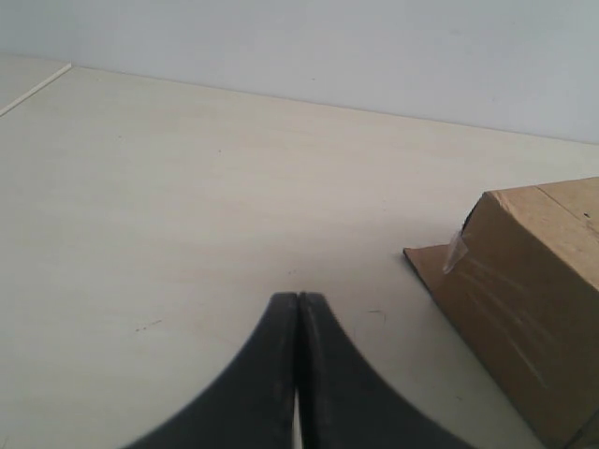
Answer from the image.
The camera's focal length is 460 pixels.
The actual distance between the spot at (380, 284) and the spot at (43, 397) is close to 9.6 in.
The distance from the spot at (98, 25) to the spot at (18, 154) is 9.9 in.
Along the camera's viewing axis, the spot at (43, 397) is 10.5 in out.
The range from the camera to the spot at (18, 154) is 18.2 in.
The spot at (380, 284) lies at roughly 14.8 in from the camera.
